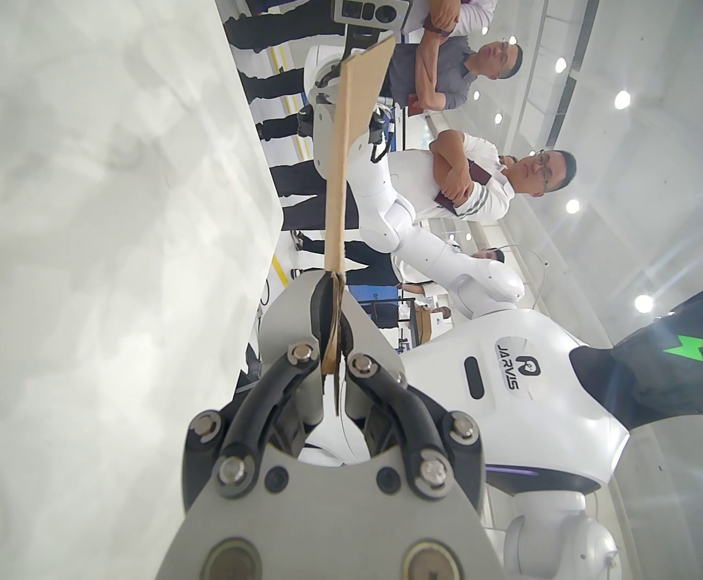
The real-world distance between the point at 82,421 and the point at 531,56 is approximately 556 centimeters.
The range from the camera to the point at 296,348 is 9 centimeters.
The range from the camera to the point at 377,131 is 26 centimeters.
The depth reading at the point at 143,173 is 28 centimeters.
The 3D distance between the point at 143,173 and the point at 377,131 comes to 26 centimeters.
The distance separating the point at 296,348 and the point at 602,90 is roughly 444 centimeters.
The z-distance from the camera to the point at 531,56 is 337 centimeters.
